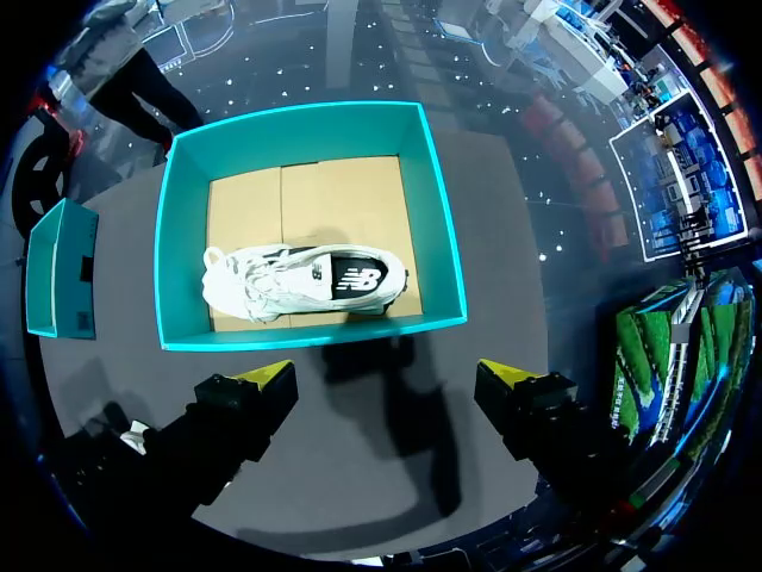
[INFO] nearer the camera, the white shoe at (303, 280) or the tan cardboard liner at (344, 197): The white shoe.
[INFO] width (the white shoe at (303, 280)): 79 mm.
